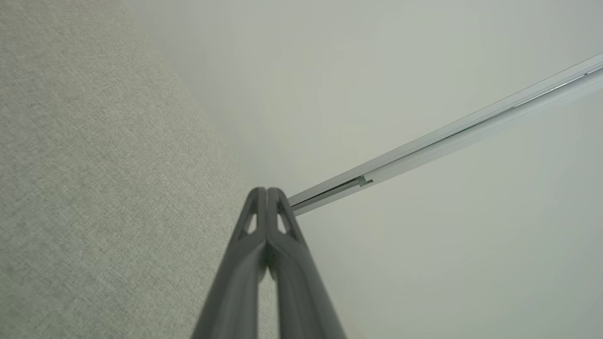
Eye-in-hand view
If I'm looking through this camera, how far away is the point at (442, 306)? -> 0.929 metres
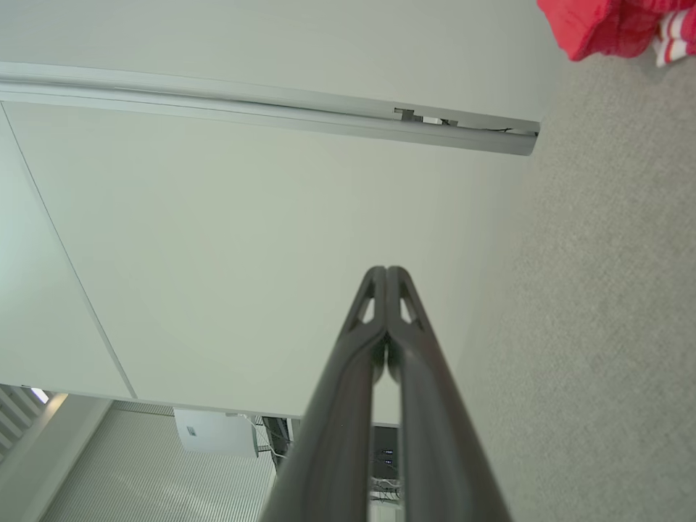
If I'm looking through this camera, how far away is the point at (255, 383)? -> 1.154 metres
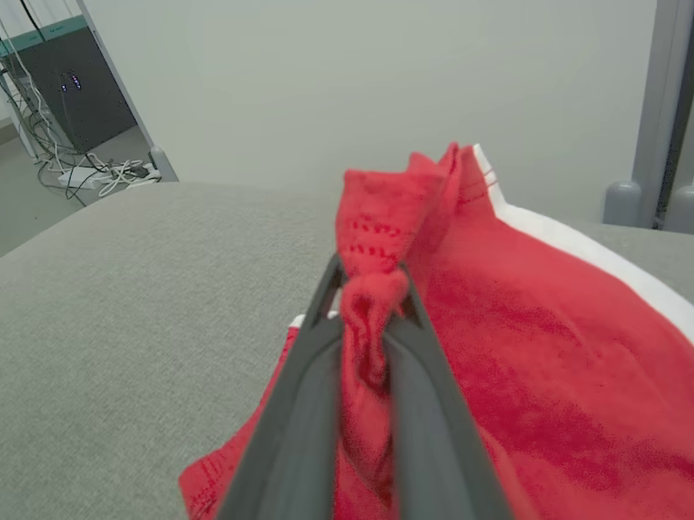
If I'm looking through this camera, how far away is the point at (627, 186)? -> 0.512 metres
